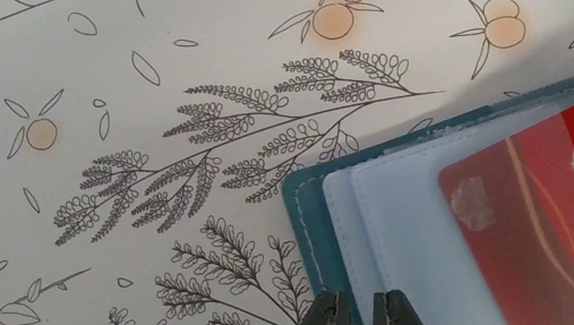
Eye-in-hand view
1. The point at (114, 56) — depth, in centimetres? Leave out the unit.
14.8
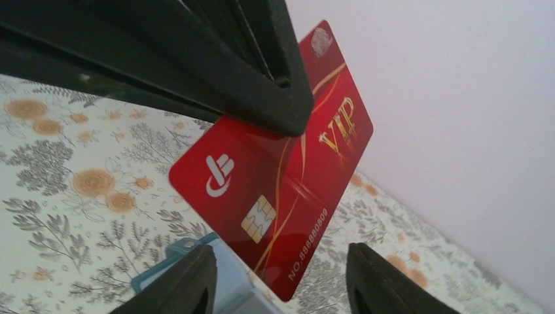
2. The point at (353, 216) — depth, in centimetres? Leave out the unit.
47.9
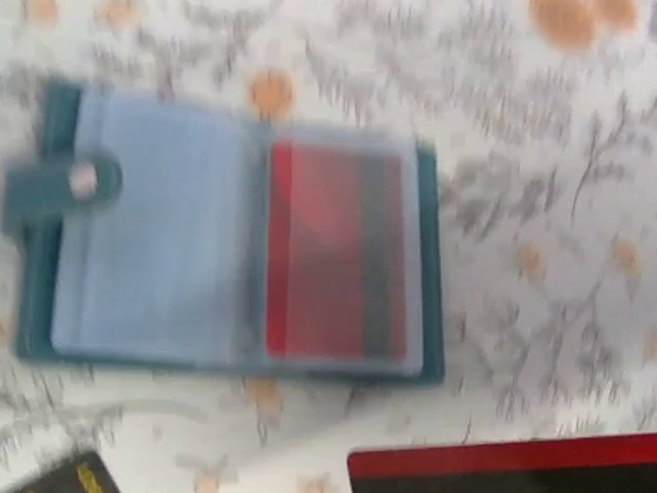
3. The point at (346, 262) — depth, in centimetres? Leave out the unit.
28.0
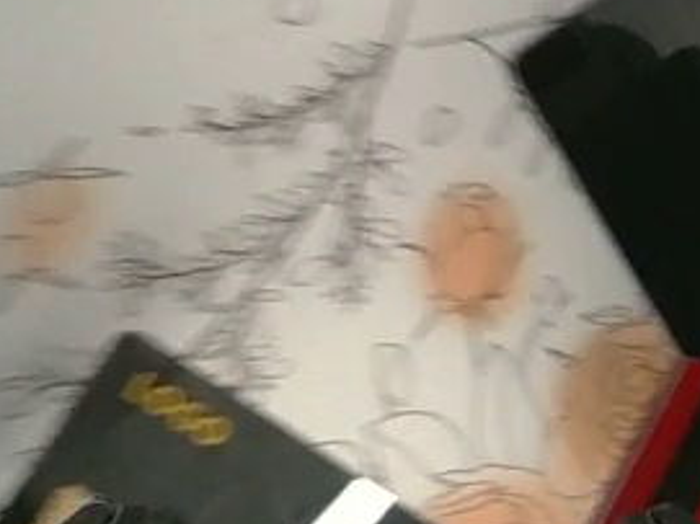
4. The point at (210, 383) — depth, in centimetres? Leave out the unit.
16.5
